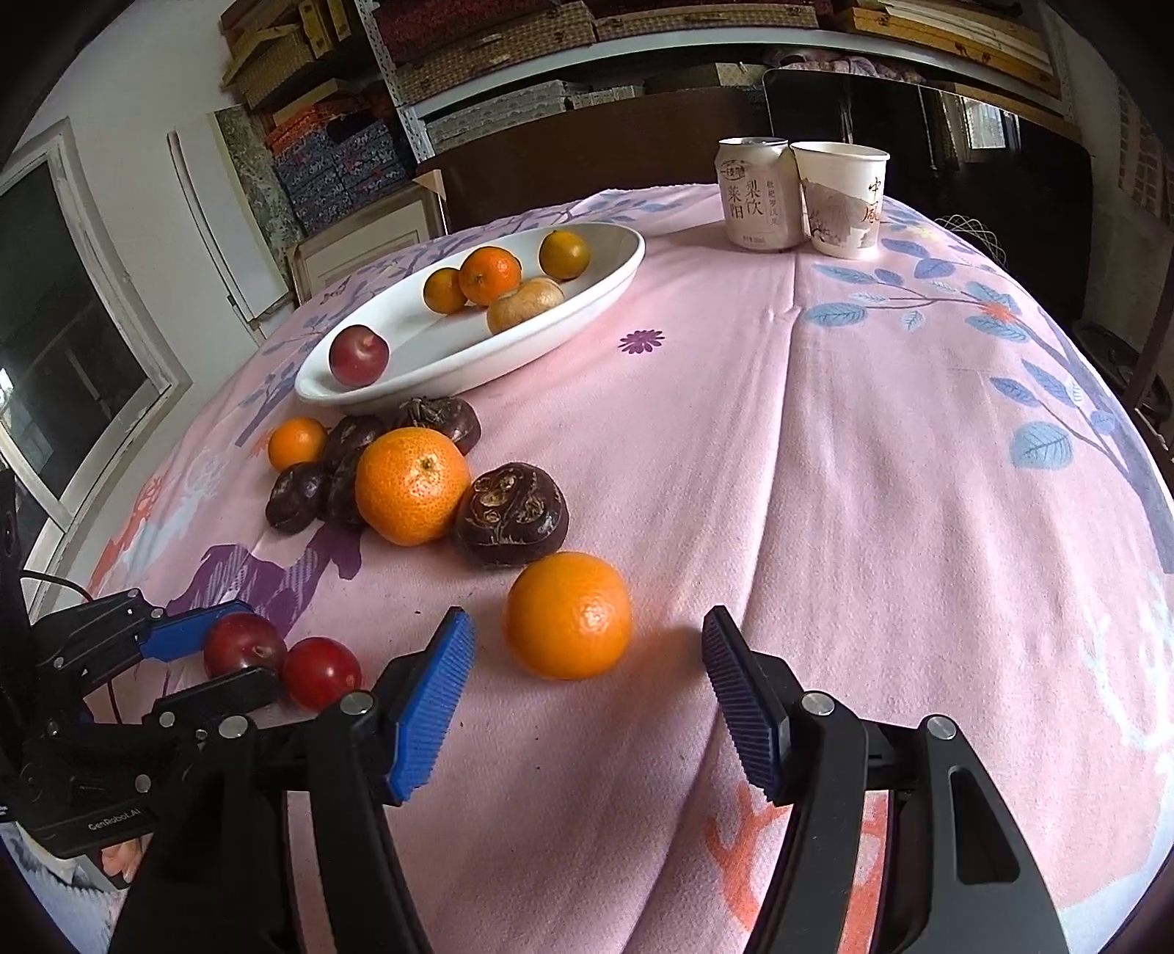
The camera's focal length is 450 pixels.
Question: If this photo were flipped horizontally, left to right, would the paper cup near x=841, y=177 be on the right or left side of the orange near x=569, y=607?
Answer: Left.

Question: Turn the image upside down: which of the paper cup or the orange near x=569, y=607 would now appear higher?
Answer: The orange.

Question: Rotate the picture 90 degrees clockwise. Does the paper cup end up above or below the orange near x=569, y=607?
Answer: Below.

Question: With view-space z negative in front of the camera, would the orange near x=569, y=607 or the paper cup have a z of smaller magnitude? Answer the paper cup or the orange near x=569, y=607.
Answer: The orange.

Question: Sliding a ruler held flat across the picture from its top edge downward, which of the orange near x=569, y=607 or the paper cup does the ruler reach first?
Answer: The paper cup.

